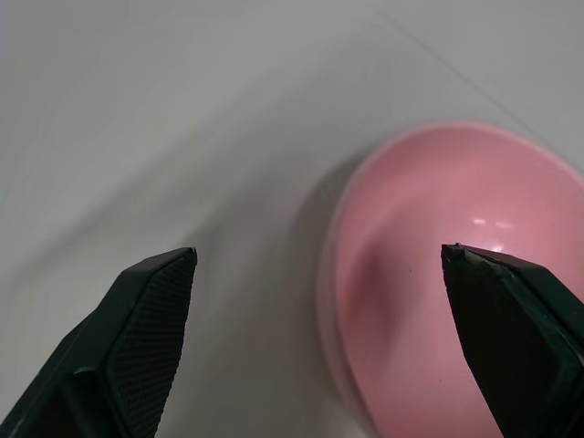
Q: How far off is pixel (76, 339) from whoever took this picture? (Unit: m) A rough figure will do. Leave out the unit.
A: 0.06
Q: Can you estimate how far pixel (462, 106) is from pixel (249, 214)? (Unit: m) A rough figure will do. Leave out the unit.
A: 0.18
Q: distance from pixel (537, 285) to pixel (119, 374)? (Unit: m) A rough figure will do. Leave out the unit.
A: 0.08
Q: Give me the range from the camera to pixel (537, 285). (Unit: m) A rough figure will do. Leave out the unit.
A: 0.07
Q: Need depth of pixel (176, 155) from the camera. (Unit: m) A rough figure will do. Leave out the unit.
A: 0.17
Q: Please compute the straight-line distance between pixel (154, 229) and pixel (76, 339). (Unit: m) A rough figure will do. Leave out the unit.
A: 0.10
